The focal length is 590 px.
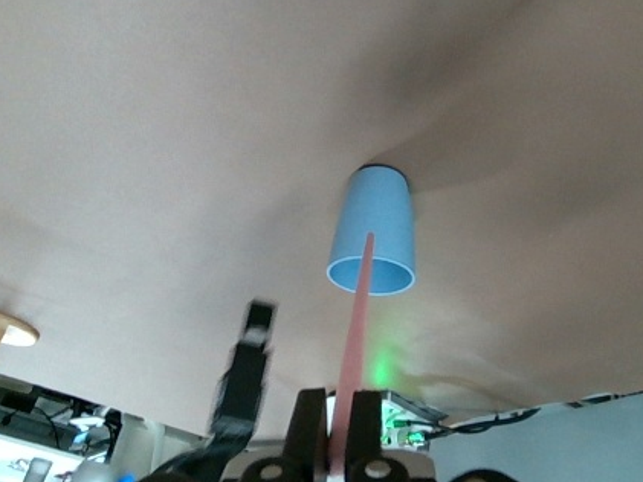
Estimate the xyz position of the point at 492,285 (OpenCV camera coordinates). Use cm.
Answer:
(21.0, 5.5, 71.4)

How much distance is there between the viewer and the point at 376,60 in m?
0.456

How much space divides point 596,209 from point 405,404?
675 mm

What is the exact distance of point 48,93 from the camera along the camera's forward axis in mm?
568

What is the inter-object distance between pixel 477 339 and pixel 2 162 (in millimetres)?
643

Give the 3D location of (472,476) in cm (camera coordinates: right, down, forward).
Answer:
(2.9, 4.4, 11.1)

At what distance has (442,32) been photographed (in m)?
0.421

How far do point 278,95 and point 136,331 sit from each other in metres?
0.681

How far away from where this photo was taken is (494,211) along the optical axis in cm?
58.9

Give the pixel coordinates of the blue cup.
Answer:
(376, 228)

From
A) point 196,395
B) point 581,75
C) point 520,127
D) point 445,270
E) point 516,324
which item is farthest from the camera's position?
point 196,395

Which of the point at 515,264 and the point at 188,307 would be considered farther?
the point at 188,307

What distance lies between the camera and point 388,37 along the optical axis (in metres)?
0.435

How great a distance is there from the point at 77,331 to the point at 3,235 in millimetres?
326

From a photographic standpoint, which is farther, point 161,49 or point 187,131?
point 187,131

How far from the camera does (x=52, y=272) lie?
35.85 inches

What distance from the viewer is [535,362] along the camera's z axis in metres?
0.879

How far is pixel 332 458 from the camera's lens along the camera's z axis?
0.514 ft
